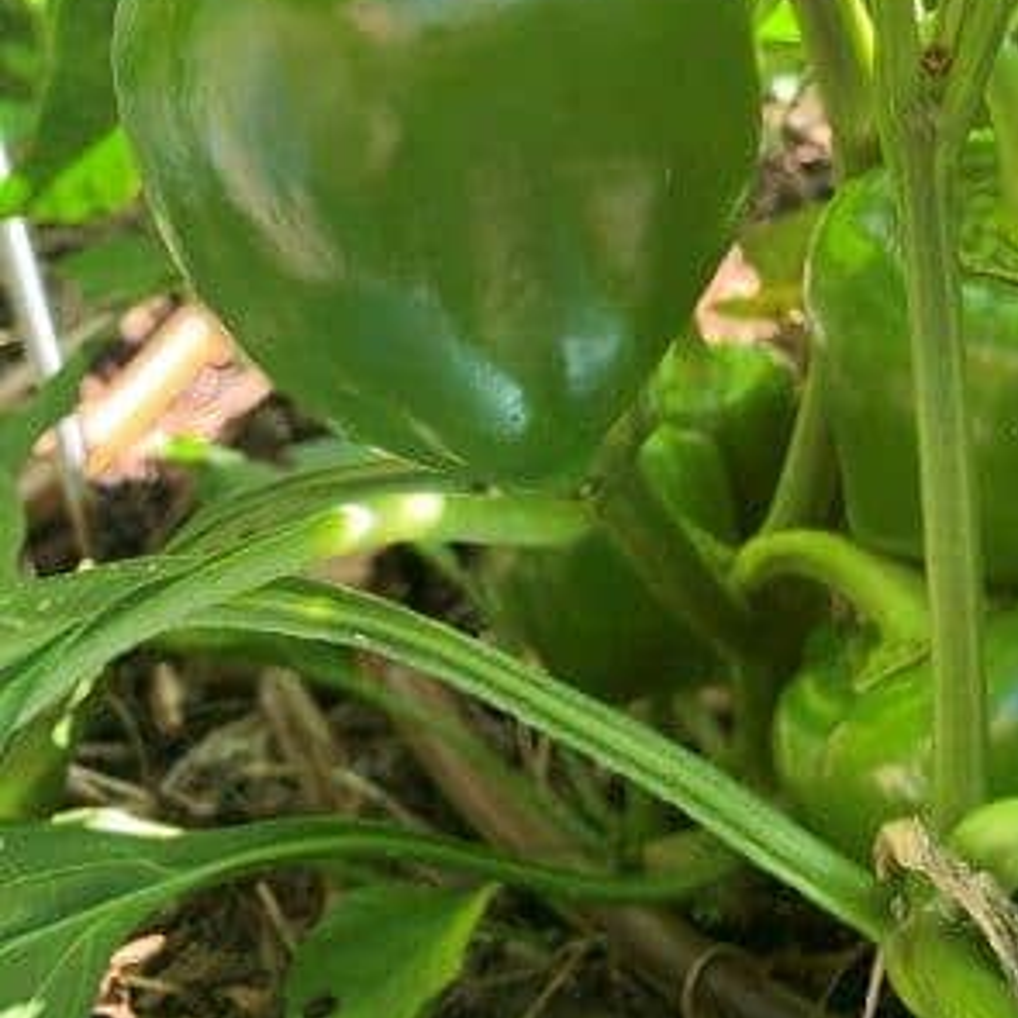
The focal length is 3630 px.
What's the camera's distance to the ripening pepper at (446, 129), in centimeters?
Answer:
About 39.3 cm.
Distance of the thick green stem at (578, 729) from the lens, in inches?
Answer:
About 17.6 in.
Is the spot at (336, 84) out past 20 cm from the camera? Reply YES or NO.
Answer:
YES.
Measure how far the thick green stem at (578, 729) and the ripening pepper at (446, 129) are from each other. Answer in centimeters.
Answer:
About 9.3 cm.
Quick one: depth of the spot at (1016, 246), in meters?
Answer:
About 0.508 m.
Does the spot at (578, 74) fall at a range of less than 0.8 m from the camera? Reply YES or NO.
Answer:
YES.
